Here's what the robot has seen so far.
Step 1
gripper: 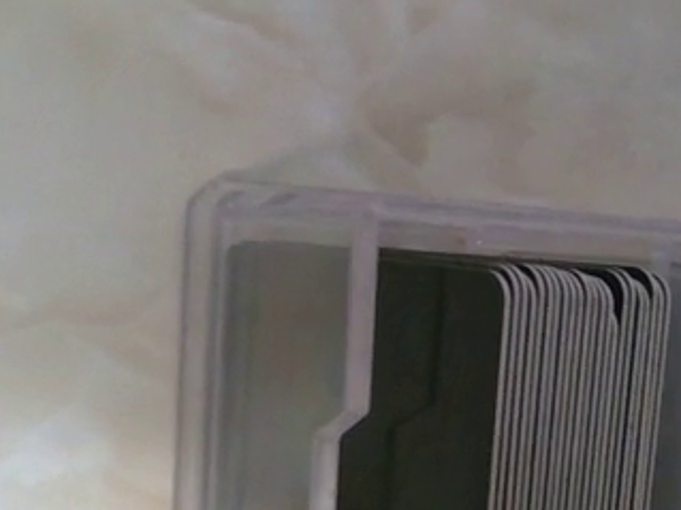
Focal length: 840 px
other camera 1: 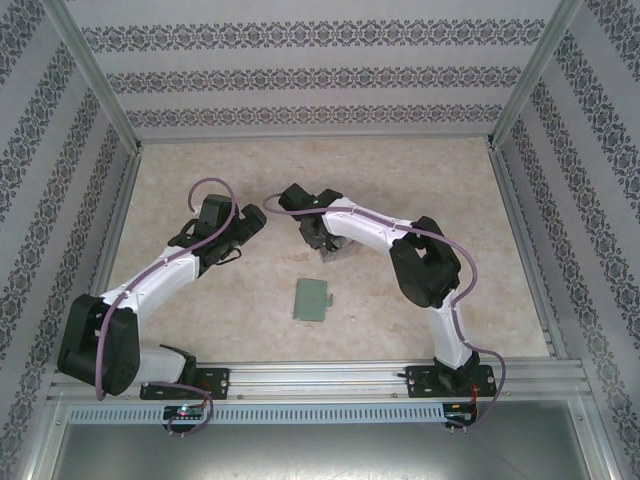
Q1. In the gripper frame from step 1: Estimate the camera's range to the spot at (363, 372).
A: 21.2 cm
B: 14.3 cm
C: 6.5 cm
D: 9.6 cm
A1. D

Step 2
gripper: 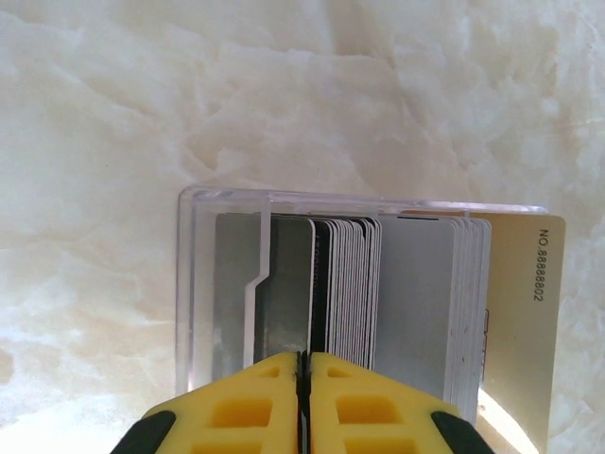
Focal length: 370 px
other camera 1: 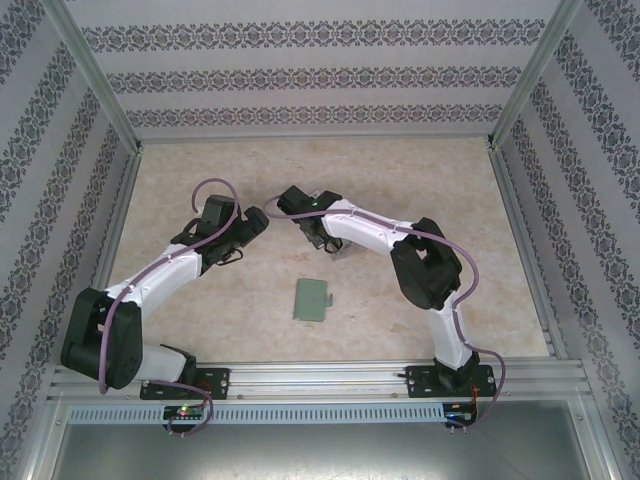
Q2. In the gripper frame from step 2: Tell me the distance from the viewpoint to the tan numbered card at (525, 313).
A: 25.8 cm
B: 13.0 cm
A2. B

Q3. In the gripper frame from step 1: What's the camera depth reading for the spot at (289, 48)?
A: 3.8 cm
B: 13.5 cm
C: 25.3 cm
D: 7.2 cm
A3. B

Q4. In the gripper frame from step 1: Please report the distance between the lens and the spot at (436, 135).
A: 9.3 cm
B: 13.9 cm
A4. B

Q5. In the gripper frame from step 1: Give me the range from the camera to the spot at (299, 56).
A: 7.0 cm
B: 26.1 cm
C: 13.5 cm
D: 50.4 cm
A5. C

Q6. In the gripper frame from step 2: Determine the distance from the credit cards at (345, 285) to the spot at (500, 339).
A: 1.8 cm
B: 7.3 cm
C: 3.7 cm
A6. B

